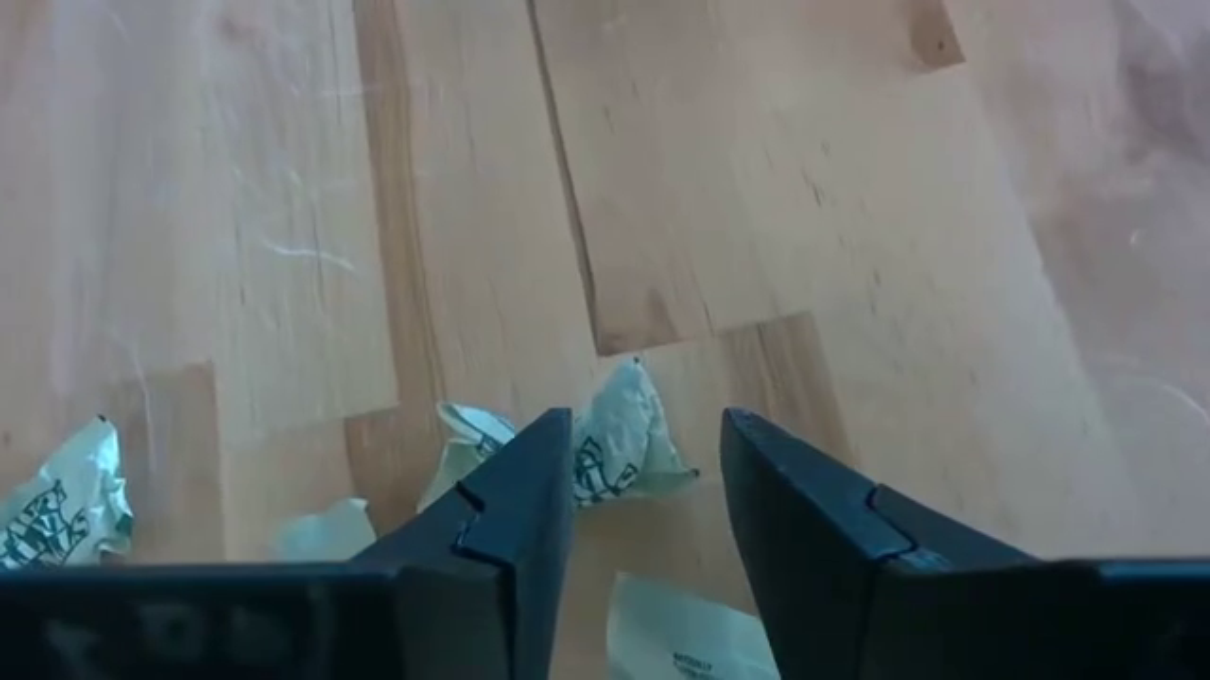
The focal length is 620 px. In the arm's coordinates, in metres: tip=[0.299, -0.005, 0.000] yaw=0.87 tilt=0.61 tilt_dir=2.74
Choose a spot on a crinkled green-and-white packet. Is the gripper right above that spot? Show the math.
Crinkled green-and-white packet: pixel (65, 512)
Going straight down, the gripper lands at: (666, 443)
Offset right in the image ≈ -0.127 m
Offset up in the image ≈ -0.014 m
Image right, in the arm's axes = (cos(yaw), sin(yaw)) = (cos(0.87), sin(0.87)) = (0.645, 0.764)
Image up, in the arm's axes = (-sin(yaw), cos(yaw)) = (-0.764, 0.645)
Move = offset right · image right + offset up · image up = -0.127 · (0.645, 0.764) + (-0.014) · (-0.764, 0.645) = (-0.071, -0.106) m
Target = tip + move = (0.299, -0.005) + (-0.071, -0.106) = (0.228, -0.111) m
Length of the move = √((-0.071)² + (-0.106)²) = 0.128 m
Lined up (within 0.02 m)? 0.128 ≥ 0.02, so no
